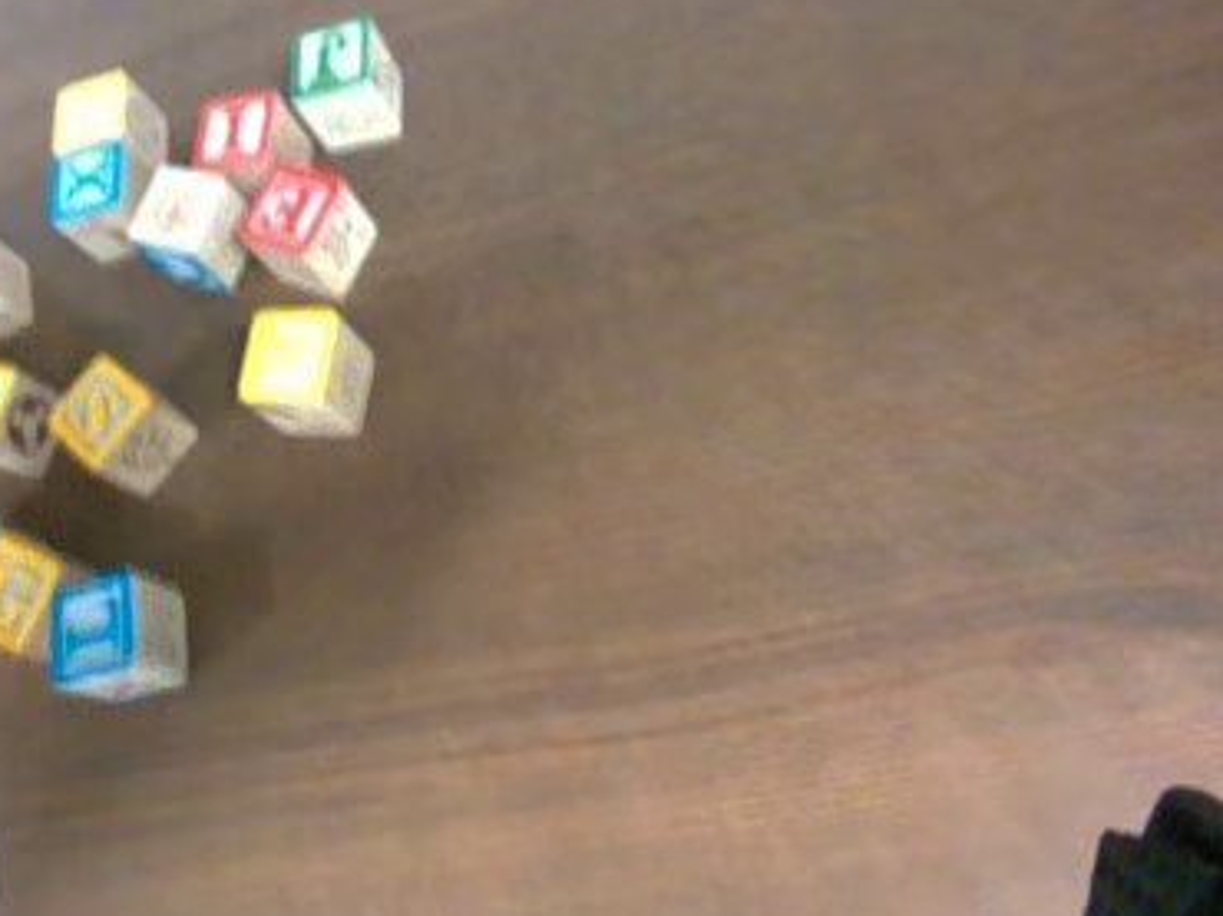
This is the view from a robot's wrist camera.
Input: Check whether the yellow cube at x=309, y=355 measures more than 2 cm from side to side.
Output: yes
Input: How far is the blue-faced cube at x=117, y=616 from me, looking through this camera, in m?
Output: approximately 0.330 m
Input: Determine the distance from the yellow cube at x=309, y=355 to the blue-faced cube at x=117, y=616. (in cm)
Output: approximately 10.0 cm
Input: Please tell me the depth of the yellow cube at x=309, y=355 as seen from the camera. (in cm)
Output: approximately 33.9 cm
